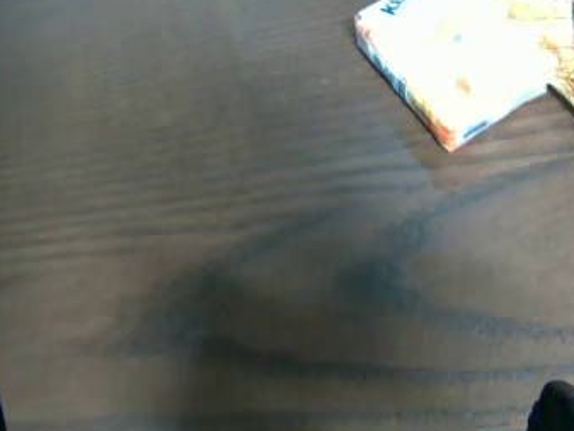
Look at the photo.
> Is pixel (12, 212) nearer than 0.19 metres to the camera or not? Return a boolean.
False
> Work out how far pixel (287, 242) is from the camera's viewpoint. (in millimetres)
Approx. 243 millimetres.
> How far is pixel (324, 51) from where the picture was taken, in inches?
Approx. 10.9 inches.
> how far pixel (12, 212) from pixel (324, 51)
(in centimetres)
Approx. 17.3 centimetres.
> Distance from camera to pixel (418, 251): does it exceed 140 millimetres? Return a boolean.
True
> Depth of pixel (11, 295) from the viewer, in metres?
Approx. 0.250 metres.
